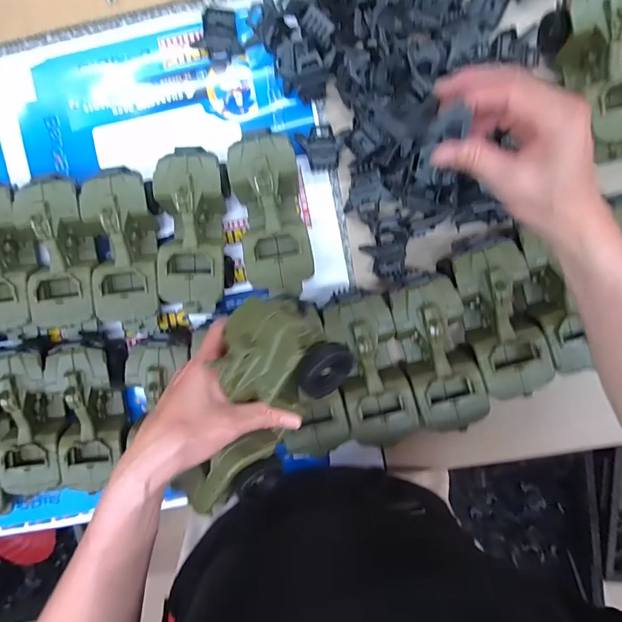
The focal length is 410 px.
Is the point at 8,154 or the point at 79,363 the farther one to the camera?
the point at 8,154

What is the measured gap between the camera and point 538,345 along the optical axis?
478 mm

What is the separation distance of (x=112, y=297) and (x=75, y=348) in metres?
0.077

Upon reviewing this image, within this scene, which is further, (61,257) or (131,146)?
(131,146)

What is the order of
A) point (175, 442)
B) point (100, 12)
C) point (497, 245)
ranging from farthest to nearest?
1. point (100, 12)
2. point (497, 245)
3. point (175, 442)

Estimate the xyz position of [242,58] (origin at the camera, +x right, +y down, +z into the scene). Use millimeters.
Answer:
(-88, -321, 528)

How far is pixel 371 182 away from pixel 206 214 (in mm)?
205

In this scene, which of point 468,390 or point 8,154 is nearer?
point 468,390

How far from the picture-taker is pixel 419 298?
18.59 inches

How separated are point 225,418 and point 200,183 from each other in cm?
29.2

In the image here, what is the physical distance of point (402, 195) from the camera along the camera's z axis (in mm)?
510

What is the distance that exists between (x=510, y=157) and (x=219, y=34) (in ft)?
1.379

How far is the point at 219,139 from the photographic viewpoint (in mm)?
539

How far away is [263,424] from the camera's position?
1.001 ft

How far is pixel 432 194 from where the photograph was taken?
505 mm

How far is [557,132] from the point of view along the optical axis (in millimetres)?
253

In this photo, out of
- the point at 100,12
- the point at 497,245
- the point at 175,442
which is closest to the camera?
the point at 175,442

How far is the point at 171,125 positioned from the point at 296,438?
0.429 m

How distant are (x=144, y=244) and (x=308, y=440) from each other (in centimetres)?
31.6

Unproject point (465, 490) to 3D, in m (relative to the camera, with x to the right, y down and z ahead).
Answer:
(0.385, 0.452, 1.047)

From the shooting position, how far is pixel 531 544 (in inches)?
41.05

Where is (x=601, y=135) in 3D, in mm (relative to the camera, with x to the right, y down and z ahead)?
(320, -193, 473)

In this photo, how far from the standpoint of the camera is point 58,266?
486 millimetres
